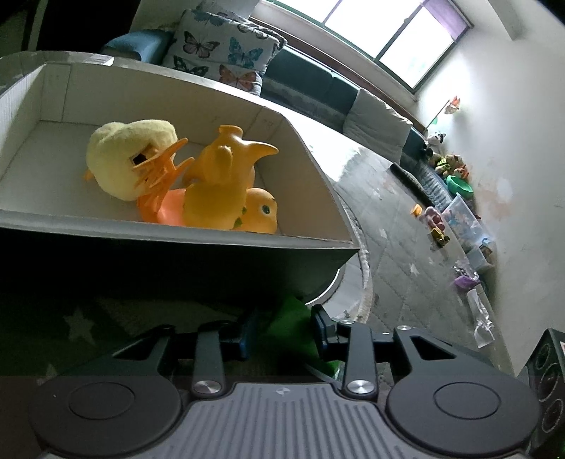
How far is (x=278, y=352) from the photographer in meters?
0.14

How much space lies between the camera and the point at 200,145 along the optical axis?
0.27m

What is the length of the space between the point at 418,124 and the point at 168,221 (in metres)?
2.89

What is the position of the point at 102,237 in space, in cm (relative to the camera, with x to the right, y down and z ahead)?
(-7.2, -0.4, 8.5)

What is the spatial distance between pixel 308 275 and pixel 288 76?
70.10 inches

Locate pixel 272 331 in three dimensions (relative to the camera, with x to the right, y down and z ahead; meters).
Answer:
(-0.007, 0.047, 0.142)

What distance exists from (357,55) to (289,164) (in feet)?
8.44

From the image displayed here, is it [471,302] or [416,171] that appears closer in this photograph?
[471,302]

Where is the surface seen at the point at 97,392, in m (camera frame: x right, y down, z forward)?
(-0.050, 0.039, 0.048)

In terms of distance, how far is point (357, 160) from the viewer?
51.8 centimetres

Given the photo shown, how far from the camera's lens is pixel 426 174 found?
2.03 m

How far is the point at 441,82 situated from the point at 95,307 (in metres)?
3.25

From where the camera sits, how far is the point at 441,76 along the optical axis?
81.18 inches

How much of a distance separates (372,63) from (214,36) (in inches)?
68.85

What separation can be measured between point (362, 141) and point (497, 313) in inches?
66.75

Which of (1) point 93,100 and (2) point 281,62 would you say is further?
(2) point 281,62

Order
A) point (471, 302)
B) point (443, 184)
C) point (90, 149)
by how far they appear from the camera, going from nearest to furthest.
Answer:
point (90, 149) < point (471, 302) < point (443, 184)

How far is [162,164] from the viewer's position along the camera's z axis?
0.14 meters

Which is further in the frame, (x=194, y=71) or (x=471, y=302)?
(x=194, y=71)

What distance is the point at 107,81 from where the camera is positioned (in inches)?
6.55

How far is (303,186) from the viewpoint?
0.23 meters

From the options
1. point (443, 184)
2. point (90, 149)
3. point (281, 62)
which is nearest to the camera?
point (90, 149)

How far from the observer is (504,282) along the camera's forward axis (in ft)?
4.78
